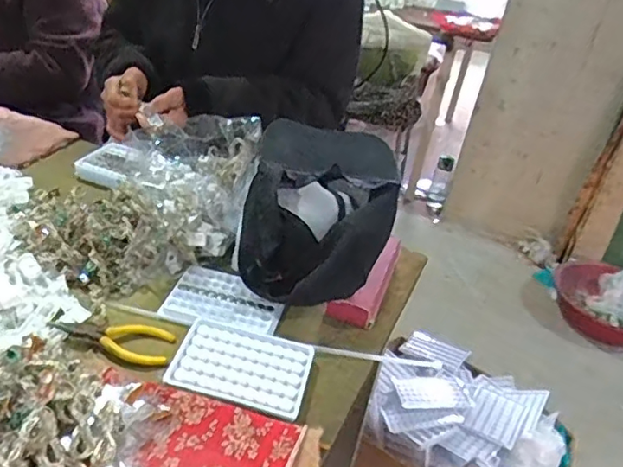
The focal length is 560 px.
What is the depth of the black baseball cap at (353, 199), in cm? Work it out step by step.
Edge pixels: (334, 130), (302, 307)
True size parallel to the image plane ≈ 21.5 cm
Size in the image = √((334 - 302)² + (307 - 130)²) = 180 px
Depth = focal length · true size / size in the image = 560 · 21.5 / 180 = 66.9 cm
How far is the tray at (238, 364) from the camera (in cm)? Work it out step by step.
Edge pixels: (178, 348), (306, 387)
True size parallel to the image plane ≈ 13.1 cm
Size in the image = √((306 - 178)² + (387 - 348)²) = 134 px
Depth = focal length · true size / size in the image = 560 · 13.1 / 134 = 54.7 cm
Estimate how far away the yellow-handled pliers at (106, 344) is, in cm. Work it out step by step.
Edge pixels: (48, 324), (176, 342)
True size parallel to the image plane ≈ 13.3 cm
Size in the image = √((176 - 48)² + (342 - 324)²) = 129 px
Depth = focal length · true size / size in the image = 560 · 13.3 / 129 = 57.7 cm
